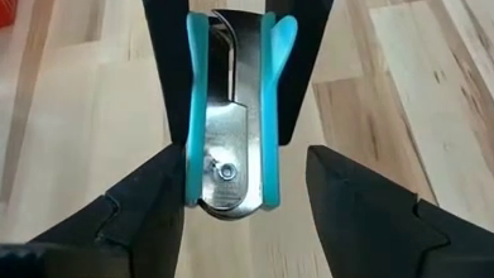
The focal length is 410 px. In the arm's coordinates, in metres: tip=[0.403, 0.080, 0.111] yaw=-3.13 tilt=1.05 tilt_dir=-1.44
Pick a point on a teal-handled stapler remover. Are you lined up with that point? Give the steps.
Teal-handled stapler remover: at (230, 115)
Spot straight below the gripper: (249, 171)
Error right in the picture ≈ -0.002 m
Error up in the picture ≈ 0.007 m
Picture right, in the arm's axes = (cos(yaw), sin(yaw)) = (cos(-3.13), sin(-3.13)) = (-1.000, -0.012)
Picture up, in the arm's axes = (-sin(yaw), cos(yaw)) = (0.012, -1.000)
Move = error right × picture right + error up × picture up = -0.002 × (-1.000, -0.012) + 0.007 × (0.012, -1.000) = (0.002, -0.007) m
Target = tip + move = (0.403, 0.080) + (0.002, -0.007) = (0.405, 0.073) m
Distance to move = √(0.002² + (-0.007)²) = 0.007 m
Lined up (within 0.02 m)? 0.007 < 0.02, so yes
